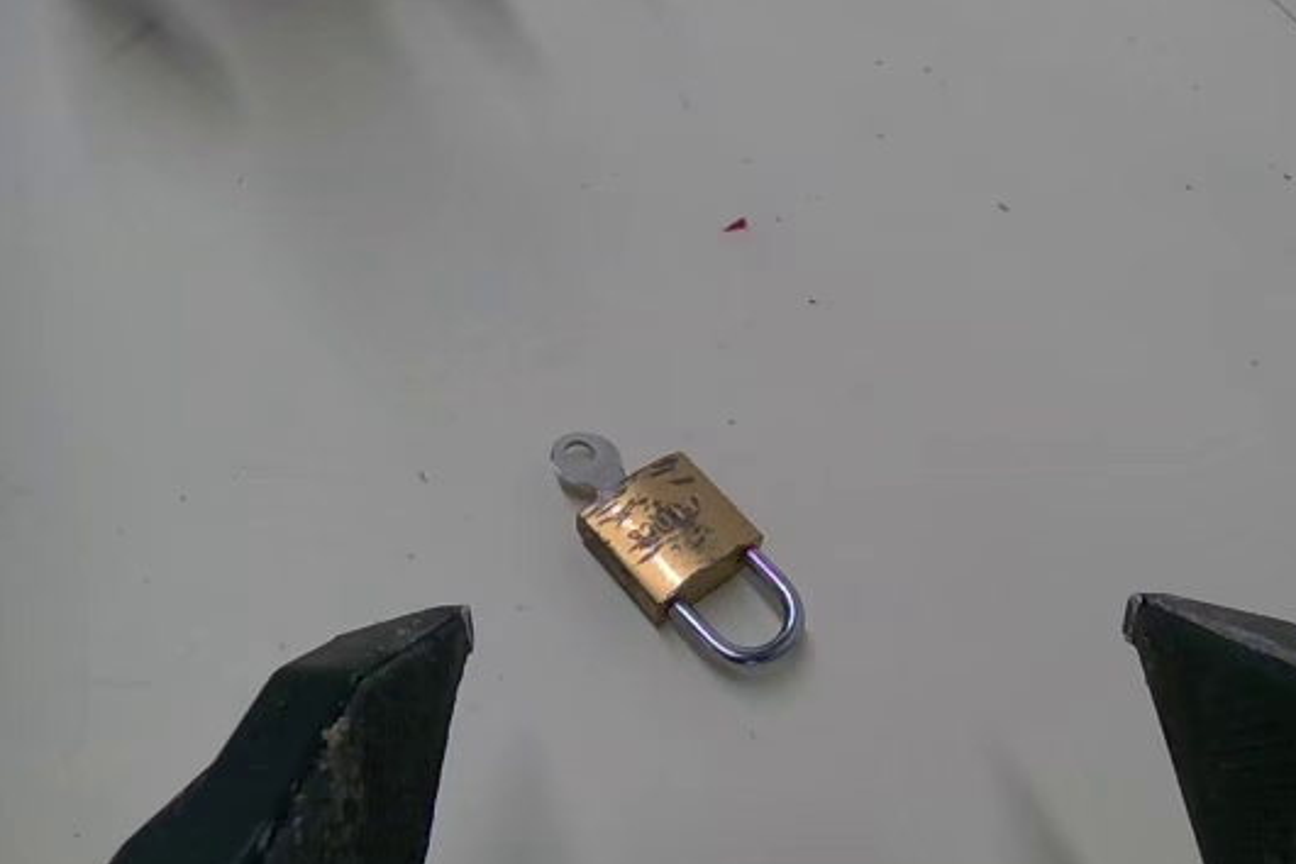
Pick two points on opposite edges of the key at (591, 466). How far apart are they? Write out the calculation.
Actual span ≈ 1.3 cm
Endpoints: (555, 466), (623, 466)
Span in the image = 623 − 555 = 68 px
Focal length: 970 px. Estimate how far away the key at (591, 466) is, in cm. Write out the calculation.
Depth = focal length × actual span ÷ span in the image = 970 × 1.3 ÷ 68 = 18.5 cm
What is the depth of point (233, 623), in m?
0.155
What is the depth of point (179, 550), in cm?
16.1
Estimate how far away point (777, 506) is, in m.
0.181
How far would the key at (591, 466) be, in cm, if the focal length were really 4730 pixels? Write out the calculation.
Depth = focal length × actual span ÷ span in the image = 4730 × 1.3 ÷ 68 = 90.4 cm
